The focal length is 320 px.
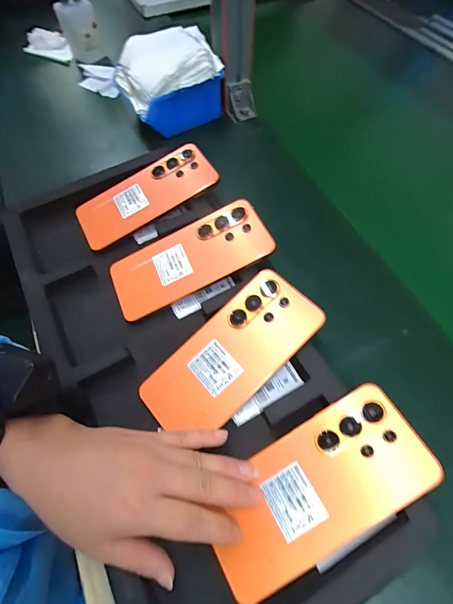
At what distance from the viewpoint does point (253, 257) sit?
0.325 m

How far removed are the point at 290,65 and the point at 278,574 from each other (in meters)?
1.264

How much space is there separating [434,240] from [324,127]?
0.747 m

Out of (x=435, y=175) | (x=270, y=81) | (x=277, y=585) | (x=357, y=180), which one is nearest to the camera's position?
(x=277, y=585)

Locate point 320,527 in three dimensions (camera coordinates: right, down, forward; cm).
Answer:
(6.7, 16.0, 23.0)

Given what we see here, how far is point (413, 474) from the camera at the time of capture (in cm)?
22.9

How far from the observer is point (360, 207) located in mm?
1645

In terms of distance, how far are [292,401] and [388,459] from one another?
0.079 m

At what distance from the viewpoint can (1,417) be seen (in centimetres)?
21.5

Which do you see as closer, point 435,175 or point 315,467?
point 315,467

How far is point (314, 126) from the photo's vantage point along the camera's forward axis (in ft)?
4.218

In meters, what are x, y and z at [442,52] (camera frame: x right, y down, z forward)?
(0.408, -0.472, 0.611)

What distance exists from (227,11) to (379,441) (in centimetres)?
49.7

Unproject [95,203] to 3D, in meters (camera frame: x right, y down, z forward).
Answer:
(-0.163, -0.122, 0.401)

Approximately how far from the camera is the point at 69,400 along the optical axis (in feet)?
0.875

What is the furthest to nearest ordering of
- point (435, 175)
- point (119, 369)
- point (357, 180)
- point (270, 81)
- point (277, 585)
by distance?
point (357, 180) > point (435, 175) > point (270, 81) > point (119, 369) > point (277, 585)

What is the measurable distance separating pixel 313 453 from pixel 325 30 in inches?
48.91

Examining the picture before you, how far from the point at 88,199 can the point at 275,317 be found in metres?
0.281

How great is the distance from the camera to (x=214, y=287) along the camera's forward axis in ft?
1.125

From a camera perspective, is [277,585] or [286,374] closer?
[277,585]

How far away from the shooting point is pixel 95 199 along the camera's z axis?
40.1 centimetres

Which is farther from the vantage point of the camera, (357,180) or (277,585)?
(357,180)

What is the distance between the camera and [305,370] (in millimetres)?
279
